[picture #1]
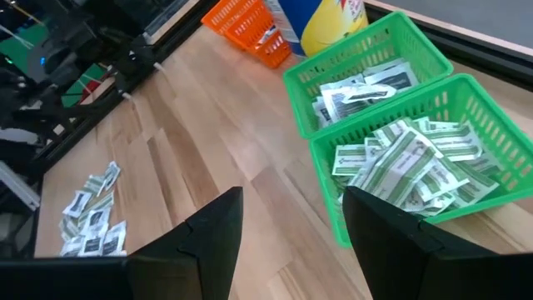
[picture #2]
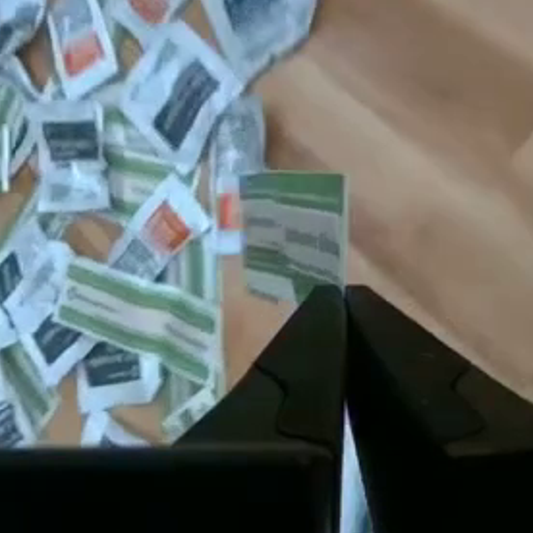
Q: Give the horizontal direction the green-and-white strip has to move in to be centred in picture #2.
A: Right
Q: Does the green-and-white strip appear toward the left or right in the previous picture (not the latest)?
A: Right
